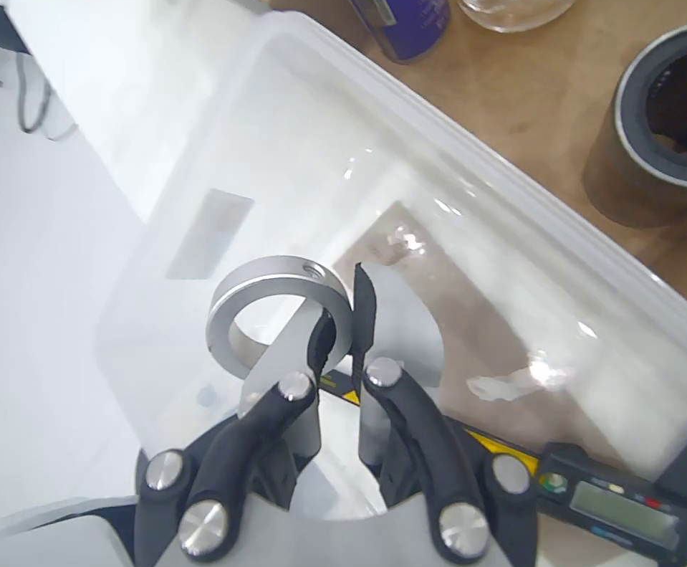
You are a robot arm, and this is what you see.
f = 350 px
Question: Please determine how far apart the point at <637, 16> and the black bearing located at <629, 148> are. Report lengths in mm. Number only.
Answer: 112

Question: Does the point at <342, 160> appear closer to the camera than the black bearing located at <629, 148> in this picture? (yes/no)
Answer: No

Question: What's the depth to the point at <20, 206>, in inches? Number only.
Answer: 81

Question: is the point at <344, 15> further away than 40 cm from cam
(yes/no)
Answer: No

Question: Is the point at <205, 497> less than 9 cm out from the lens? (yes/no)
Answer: Yes

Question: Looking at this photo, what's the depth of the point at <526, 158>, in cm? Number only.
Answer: 18

